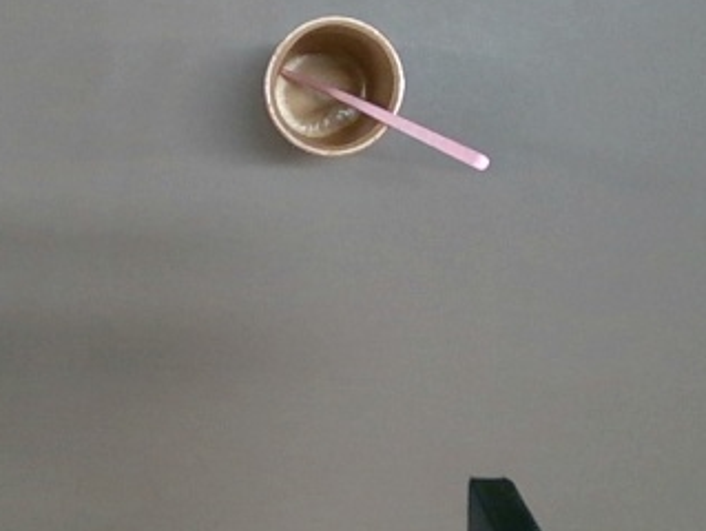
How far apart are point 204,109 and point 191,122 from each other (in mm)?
14

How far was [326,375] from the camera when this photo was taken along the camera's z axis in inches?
25.63

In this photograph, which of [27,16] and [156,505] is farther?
[156,505]

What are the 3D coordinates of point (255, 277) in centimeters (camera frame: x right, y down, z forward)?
(-7.3, 0.8, 63.2)

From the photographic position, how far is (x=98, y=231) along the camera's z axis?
0.61 metres

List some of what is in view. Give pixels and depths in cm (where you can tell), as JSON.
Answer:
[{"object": "upright orange-brown cup", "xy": [337, 76], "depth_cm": 59.6}, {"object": "pale pink chopstick", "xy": [421, 136]}]

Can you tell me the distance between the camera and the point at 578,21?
621mm

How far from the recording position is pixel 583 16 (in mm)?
621

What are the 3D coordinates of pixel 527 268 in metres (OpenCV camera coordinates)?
(0.128, 0.001, 0.651)

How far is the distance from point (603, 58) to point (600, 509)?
1.122 ft

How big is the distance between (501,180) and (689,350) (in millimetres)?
194

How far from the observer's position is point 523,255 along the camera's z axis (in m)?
0.65

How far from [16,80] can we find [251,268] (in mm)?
218

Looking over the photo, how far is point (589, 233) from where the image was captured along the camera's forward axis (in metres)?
0.65

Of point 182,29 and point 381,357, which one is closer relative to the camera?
point 182,29

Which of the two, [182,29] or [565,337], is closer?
[182,29]

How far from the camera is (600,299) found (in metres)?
0.66

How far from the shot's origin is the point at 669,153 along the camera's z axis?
0.65m
